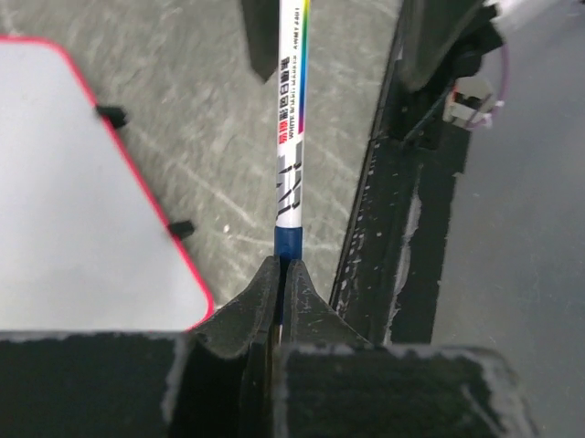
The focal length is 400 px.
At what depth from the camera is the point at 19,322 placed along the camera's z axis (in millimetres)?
298

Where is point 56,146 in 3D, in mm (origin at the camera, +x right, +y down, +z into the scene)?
(-225, -69, 380)

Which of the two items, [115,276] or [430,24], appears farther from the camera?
[115,276]

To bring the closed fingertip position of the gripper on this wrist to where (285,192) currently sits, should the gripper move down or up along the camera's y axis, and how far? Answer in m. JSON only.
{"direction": "up", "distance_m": 0.028}

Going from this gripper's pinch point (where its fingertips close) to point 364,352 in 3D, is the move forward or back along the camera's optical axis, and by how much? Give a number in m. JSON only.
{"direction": "back", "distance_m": 0.116}

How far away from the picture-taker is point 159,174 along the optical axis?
1.477 ft

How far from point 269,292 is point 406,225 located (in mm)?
400

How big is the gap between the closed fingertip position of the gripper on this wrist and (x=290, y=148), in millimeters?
44

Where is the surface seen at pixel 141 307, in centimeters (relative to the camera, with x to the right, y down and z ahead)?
(-13.6, 8.0, 35.8)

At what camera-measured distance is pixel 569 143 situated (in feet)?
1.805

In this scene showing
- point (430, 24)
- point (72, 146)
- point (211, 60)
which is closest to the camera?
point (430, 24)

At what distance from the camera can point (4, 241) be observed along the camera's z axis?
0.317 meters

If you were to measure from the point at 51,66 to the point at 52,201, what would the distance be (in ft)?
0.532

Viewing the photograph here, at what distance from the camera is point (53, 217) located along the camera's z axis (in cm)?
34.8

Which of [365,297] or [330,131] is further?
[330,131]

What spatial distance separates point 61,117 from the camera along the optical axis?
1.305 feet

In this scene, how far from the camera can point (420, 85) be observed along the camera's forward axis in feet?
0.485

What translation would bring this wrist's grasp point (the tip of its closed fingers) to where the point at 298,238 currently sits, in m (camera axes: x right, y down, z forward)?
(0.004, -0.011, 0.002)

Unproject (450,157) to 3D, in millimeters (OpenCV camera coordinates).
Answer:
(207, -81, 510)

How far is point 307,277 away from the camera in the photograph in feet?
0.387

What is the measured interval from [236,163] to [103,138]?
0.466ft

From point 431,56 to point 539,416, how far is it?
0.483m

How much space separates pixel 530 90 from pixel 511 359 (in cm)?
37.9

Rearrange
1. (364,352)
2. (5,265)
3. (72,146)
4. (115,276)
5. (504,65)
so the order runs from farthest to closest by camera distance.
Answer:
(504,65) → (72,146) → (115,276) → (5,265) → (364,352)

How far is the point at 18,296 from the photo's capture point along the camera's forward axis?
0.306m

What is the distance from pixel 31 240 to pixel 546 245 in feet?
1.885

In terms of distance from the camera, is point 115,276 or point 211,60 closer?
point 115,276
